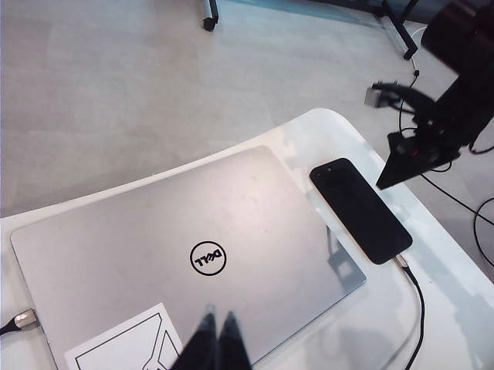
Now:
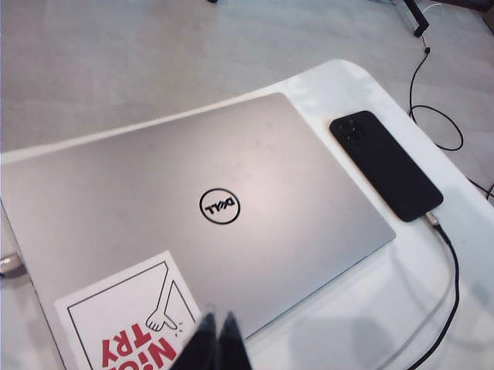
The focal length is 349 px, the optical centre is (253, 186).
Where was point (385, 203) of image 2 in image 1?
[359, 247]
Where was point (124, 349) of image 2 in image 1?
out of view
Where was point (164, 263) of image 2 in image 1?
[158, 314]
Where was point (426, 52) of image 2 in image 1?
[415, 75]
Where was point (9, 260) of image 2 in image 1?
[26, 315]
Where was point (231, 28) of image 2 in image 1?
[226, 56]
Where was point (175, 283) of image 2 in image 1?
[168, 333]
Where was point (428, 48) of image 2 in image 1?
[417, 71]
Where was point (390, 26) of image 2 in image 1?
[380, 50]
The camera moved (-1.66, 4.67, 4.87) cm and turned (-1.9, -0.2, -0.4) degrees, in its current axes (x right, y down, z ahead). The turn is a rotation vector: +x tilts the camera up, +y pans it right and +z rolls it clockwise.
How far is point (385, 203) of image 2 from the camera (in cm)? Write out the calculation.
In image 1: (359, 247)
Lens distortion: small
Corrected for the turn = (359, 247) rotated by (1.9, 0.2, 0.4) degrees = (359, 236)
Disparity in y = 236 − 203 = 33 px
Pixels from centre = 236 − 186 = 50 px
Depth = (focal length × move down − pixels from centre × move ahead) / disparity = (349 × 4.67 − 50 × 4.87) / 33 = (1629.83 − 243.5) / 33 = 1386.33 / 33 = 42.0 cm
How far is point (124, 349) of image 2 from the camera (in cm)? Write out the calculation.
In image 1: out of view, so can't triangulate
Depth ≈ 25.4 cm
